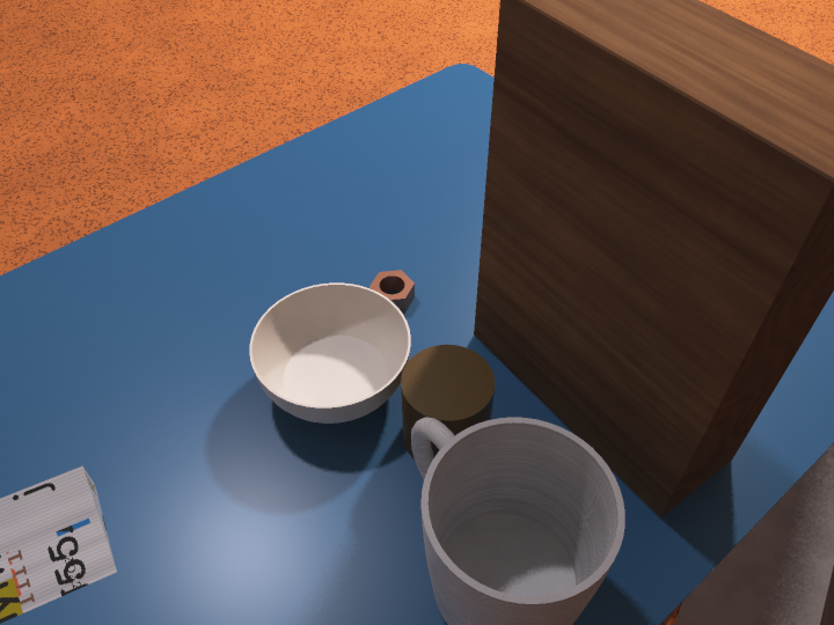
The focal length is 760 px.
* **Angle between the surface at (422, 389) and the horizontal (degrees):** 0 deg
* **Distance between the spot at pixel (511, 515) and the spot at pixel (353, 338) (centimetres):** 14.7 centimetres
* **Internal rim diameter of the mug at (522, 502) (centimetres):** 7.8 centimetres
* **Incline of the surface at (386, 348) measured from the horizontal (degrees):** 50 deg
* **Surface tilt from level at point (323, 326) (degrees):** 51 deg
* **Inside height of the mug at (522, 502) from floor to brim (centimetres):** 7.9 centimetres
